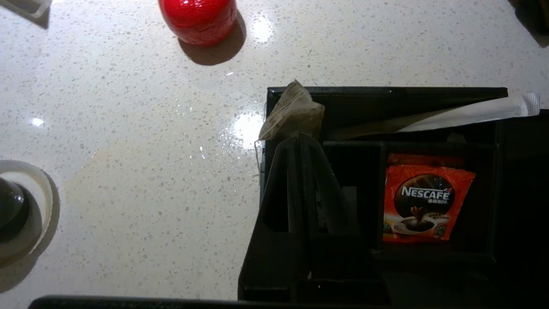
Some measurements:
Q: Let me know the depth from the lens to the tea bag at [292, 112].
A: Its depth is about 167 mm.
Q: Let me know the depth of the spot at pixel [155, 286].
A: Its depth is about 254 mm.
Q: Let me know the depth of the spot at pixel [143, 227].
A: Its depth is about 263 mm.
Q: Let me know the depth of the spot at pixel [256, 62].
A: Its depth is about 286 mm.
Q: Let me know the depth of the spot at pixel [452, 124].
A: Its depth is about 202 mm.
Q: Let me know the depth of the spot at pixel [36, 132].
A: Its depth is about 293 mm.
